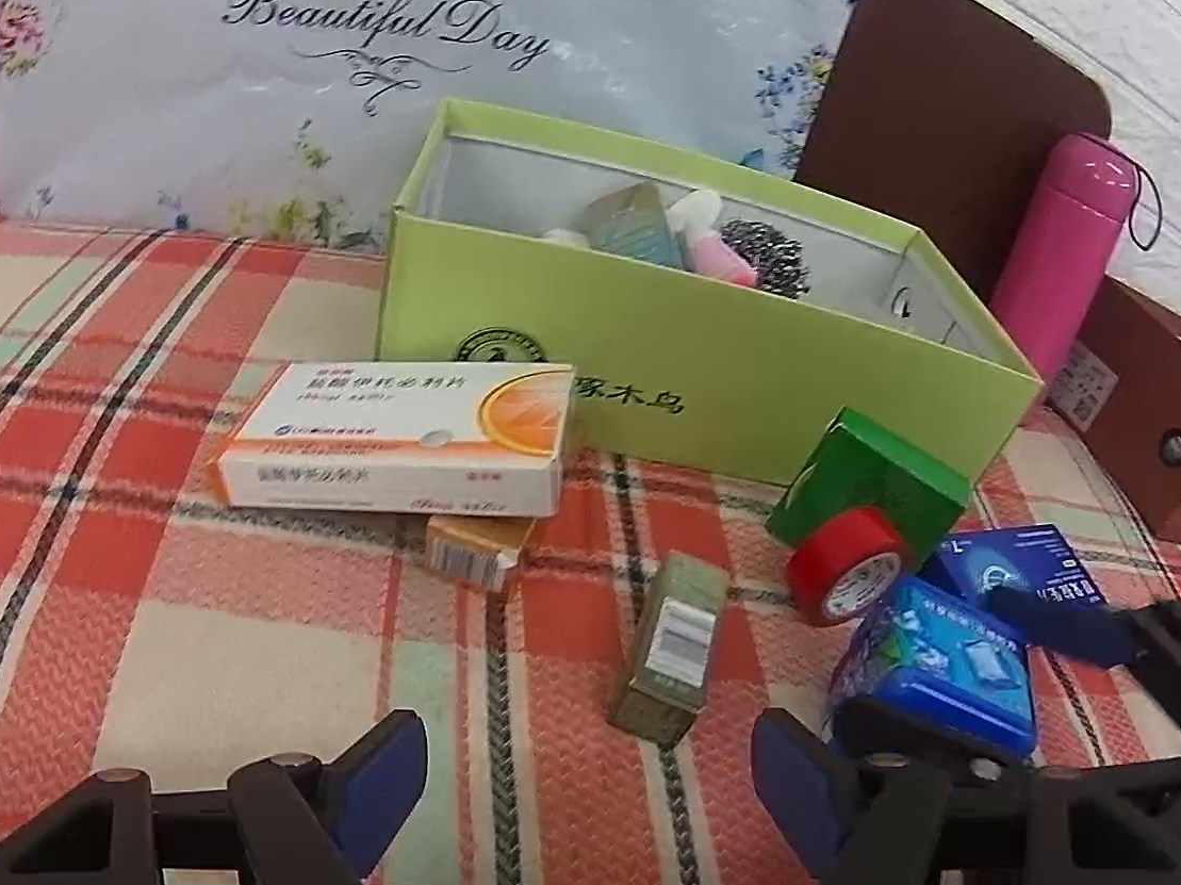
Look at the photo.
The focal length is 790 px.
Return the name of the smaller real object: the green box located at <704, 375> or the small grey-green box located at <662, 692>.
(1) the small grey-green box
(2) the green box
(1)

Up or down: where is the green box located at <704, 375> in the image relative to the blue cube-shaped pack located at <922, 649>?
(1) up
(2) down
(1)

To place the blue cube-shaped pack at the horizontal centre of the image, should we move it left or right?
(1) left
(2) right
(1)

Which horizontal direction does the green box located at <704, 375> take toward the blue cube-shaped pack in this image, right or left?
(1) left
(2) right
(2)

Quick one: in the image, is the small grey-green box located at <662, 692> right of the blue cube-shaped pack or left of it?
(1) left
(2) right
(1)

To get the small grey-green box located at <662, 692> to the green box located at <704, 375>, which way does it have to go in the frame: down or up?
(1) up
(2) down
(1)

